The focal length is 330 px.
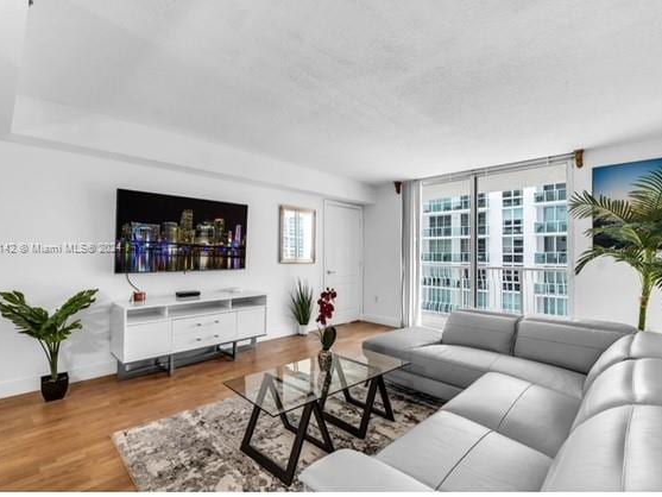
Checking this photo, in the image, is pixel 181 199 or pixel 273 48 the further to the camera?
pixel 181 199

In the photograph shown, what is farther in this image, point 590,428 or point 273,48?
point 273,48

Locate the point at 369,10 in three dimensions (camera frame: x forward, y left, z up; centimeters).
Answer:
(171, -20, 123)

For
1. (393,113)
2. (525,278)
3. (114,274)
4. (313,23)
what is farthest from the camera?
(525,278)

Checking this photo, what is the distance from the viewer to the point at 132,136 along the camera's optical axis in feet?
10.7

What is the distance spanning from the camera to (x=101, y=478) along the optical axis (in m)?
1.86

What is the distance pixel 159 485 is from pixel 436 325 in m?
4.67

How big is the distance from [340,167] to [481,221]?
2288 millimetres

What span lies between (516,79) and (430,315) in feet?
13.6

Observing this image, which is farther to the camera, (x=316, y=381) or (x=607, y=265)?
(x=607, y=265)

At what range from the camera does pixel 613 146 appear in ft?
12.1

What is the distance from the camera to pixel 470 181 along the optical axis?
16.5ft

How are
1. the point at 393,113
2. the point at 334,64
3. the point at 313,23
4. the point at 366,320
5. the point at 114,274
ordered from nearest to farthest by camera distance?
the point at 313,23 < the point at 334,64 < the point at 393,113 < the point at 114,274 < the point at 366,320

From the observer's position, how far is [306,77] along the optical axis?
238cm

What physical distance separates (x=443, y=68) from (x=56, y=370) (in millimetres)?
3882

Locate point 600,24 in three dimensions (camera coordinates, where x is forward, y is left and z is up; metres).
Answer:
(1.76, -1.46, 1.21)

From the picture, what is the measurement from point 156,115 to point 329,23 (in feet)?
6.77

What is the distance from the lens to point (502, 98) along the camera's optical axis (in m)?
2.62

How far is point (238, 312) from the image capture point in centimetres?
394

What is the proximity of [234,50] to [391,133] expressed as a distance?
1843 mm

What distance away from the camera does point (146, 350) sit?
10.6 feet

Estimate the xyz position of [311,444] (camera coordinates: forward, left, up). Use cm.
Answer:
(216, 12, -127)

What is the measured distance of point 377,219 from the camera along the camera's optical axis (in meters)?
6.05
